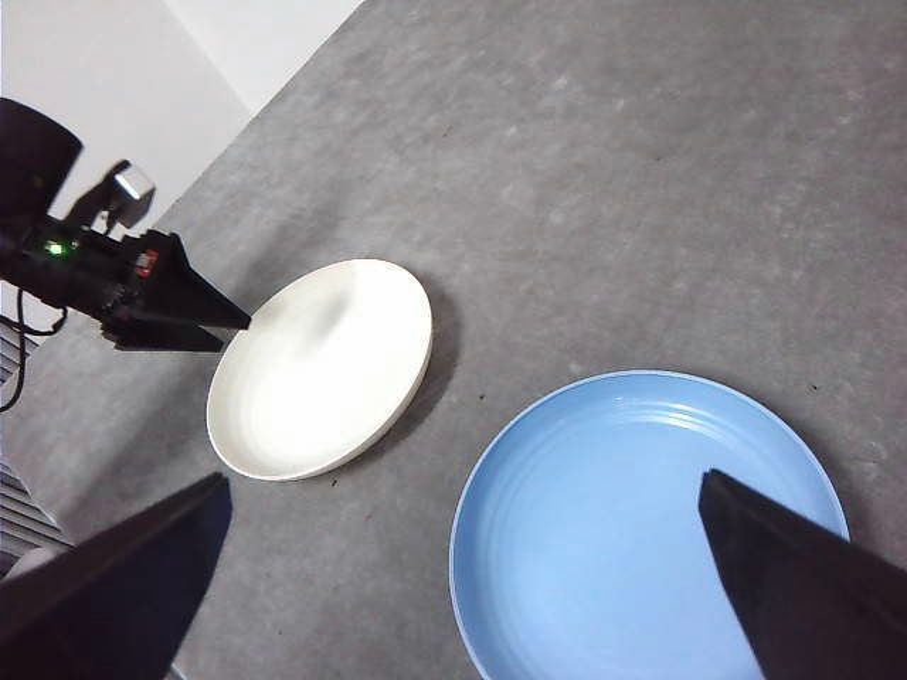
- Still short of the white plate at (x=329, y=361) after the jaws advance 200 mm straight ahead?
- yes
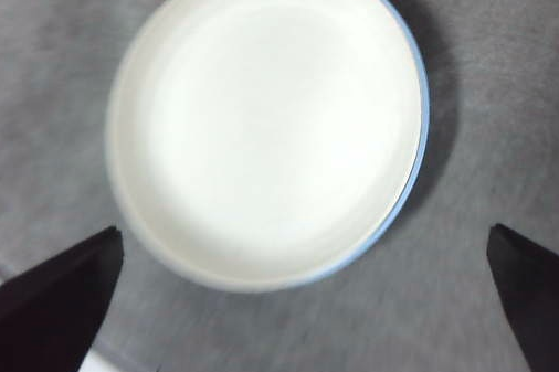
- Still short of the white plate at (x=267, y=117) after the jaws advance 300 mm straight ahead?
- no
